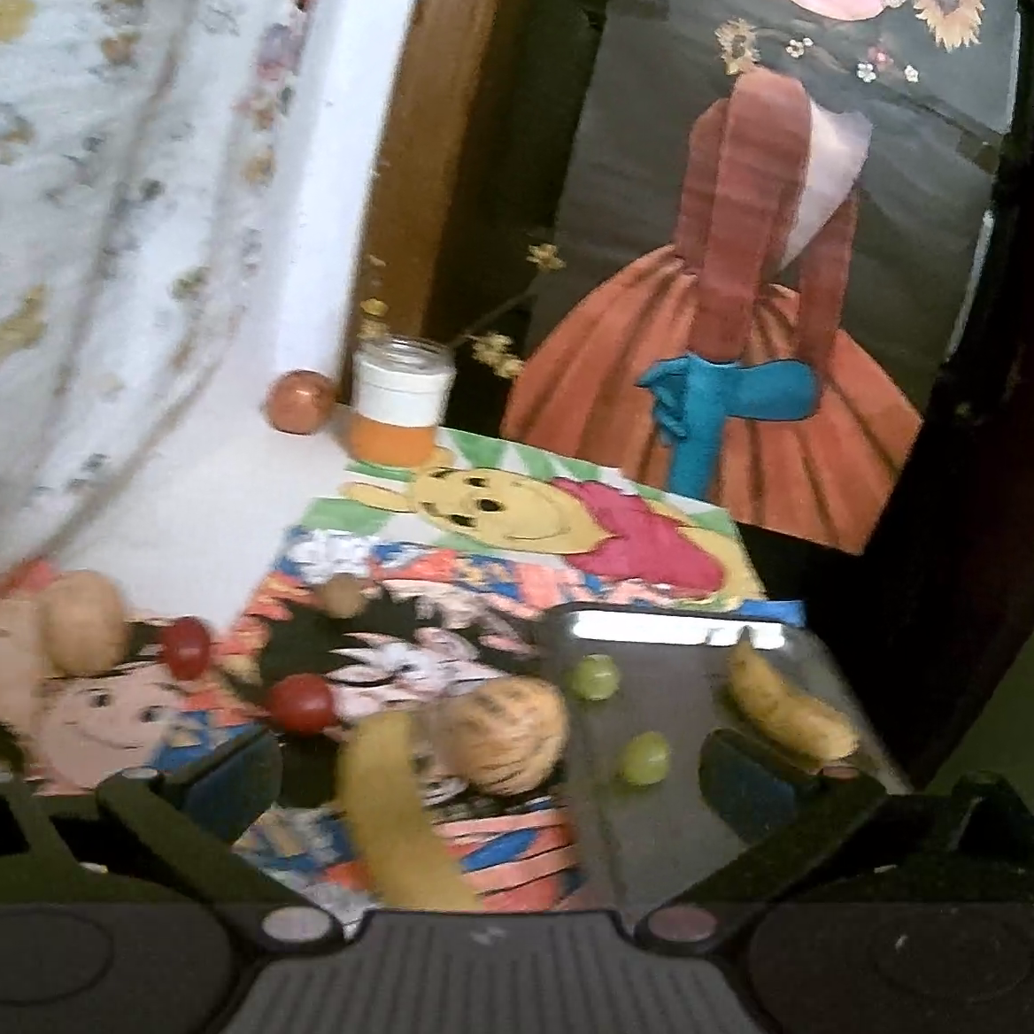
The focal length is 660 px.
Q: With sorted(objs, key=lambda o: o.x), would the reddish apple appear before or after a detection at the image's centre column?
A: Before.
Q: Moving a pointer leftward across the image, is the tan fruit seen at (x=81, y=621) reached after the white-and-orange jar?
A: Yes.
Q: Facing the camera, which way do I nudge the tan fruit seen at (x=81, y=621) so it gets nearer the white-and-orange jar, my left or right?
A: Left.
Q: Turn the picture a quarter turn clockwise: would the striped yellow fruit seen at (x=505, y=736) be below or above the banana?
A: Above.
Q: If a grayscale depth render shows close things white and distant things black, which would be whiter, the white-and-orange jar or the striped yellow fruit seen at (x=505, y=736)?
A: The striped yellow fruit.
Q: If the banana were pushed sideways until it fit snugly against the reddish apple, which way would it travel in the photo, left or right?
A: Left.
